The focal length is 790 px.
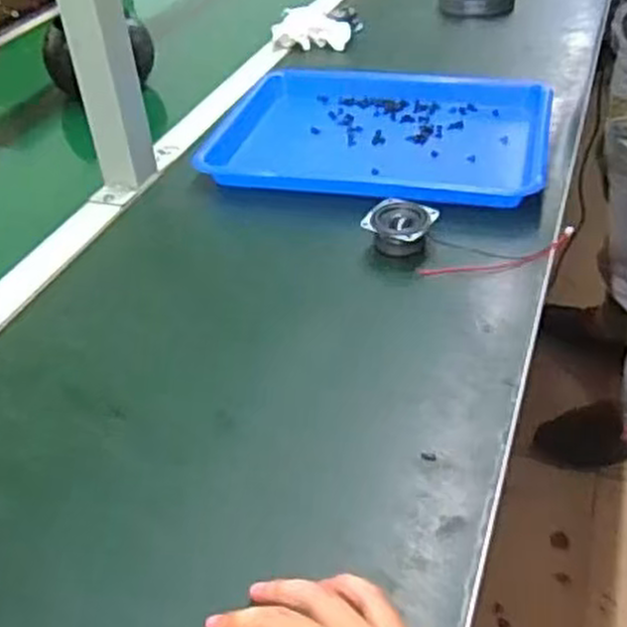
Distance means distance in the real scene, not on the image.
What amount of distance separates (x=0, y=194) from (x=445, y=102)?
2.507 ft

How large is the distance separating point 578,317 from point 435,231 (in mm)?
1085

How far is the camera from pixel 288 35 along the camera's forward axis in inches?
41.92

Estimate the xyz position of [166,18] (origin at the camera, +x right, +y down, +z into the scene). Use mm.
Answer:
(-311, -623, 1656)

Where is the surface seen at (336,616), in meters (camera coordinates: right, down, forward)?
(0.011, 0.145, 0.387)

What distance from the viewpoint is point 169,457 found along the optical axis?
1.717 ft

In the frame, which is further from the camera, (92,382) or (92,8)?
(92,8)

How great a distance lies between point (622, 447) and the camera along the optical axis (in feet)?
4.63

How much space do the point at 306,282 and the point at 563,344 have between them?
119.1 centimetres

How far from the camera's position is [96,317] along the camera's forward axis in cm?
63.0

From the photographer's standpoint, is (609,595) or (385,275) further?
(609,595)

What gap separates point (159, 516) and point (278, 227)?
31.2 centimetres

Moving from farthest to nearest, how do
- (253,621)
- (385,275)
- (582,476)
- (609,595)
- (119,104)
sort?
(582,476)
(609,595)
(119,104)
(385,275)
(253,621)

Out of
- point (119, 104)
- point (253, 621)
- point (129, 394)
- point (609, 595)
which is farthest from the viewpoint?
point (609, 595)

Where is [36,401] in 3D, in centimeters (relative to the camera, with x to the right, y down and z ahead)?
(-19.6, 6.2, 56.6)

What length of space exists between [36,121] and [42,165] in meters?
0.07

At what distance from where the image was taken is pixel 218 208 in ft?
2.46

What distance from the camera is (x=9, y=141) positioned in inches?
50.42

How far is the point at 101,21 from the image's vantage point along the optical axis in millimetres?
688

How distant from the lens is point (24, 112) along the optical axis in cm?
129.2

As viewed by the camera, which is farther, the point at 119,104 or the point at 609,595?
the point at 609,595

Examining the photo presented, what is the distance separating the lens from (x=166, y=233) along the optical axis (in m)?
0.72

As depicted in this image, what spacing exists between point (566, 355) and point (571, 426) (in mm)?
299
